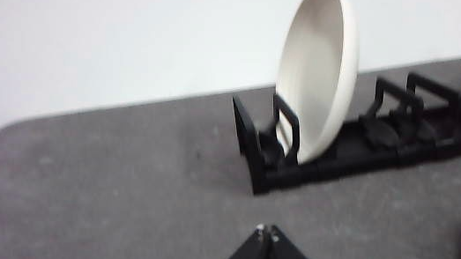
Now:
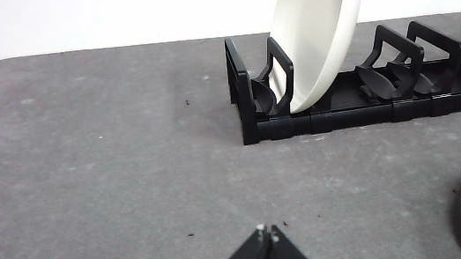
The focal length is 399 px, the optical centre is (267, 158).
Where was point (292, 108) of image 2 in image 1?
[299, 159]
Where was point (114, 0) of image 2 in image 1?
[128, 62]
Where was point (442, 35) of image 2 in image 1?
[441, 84]
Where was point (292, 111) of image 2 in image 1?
[299, 162]
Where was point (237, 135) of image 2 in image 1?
[247, 185]
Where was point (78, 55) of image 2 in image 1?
[94, 114]
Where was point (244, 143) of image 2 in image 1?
[254, 193]
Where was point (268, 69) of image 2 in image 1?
[275, 123]
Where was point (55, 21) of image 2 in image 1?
[74, 83]
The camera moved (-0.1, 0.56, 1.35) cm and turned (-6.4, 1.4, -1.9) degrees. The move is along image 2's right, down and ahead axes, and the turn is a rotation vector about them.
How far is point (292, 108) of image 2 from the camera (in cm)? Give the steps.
Same point in image 1: (299, 159)
Lens distortion: small
Corrected for the turn = (299, 159) rotated by (6.4, -1.4, 1.9) degrees = (290, 115)
Parallax in y = 115 - 108 = 7 px, too small to triangulate
Estimated depth ≈ 41.6 cm
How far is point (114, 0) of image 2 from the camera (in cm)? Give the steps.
Same point in image 1: (128, 62)
Lens distortion: small
Corrected for the turn = (128, 62) rotated by (6.4, -1.4, 1.9) degrees = (116, 7)
Parallax in y = 7 - 0 = 7 px, too small to triangulate
Estimated depth ≈ 66.7 cm
